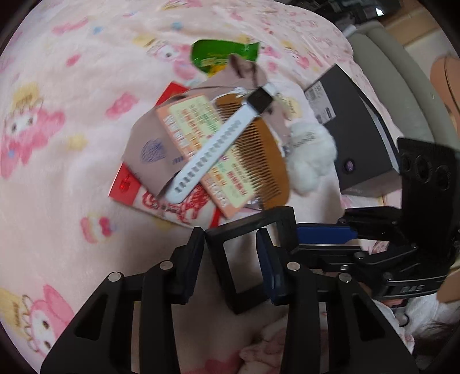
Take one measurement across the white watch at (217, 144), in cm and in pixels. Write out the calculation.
Actual size ~ 1.6 cm
Edges: (210, 137), (226, 152)
Size in the image = sqrt((226 - 210)**2 + (152 - 137)**2) = 22 px
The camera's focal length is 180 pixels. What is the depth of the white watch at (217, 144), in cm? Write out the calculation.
Distance from the camera = focal length * actual size / size in the image = 180 * 1.6 / 22 = 13.1 cm
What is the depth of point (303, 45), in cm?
39.7
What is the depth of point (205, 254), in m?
0.119
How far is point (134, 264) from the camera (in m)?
0.095
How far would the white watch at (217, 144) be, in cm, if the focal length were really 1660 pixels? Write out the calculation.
Distance from the camera = focal length * actual size / size in the image = 1660 * 1.6 / 22 = 120.7 cm
